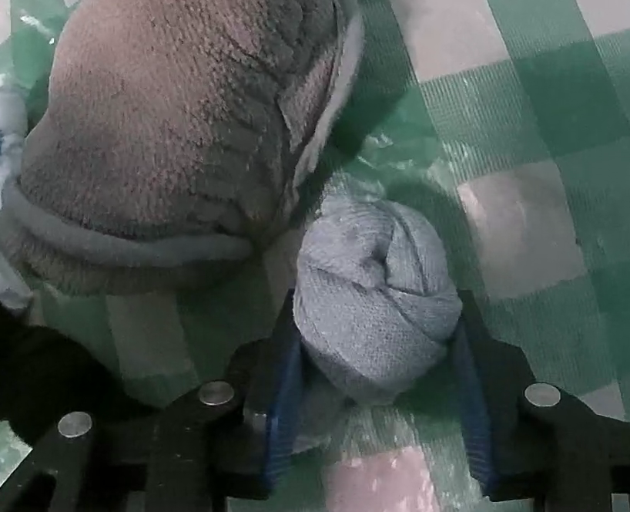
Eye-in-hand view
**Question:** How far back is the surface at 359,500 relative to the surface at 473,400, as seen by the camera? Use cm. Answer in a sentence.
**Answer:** The surface at 359,500 sits 4.5 centimeters further back.

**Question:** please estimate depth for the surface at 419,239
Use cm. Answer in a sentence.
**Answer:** It's roughly 10.1 centimeters from the lens.

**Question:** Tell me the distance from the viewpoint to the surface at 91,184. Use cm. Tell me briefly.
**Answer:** 8.8 centimeters.

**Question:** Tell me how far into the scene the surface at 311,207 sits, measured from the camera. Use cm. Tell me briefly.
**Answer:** 13.6 centimeters, roughly.

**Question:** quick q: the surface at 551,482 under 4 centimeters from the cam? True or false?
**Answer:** False.

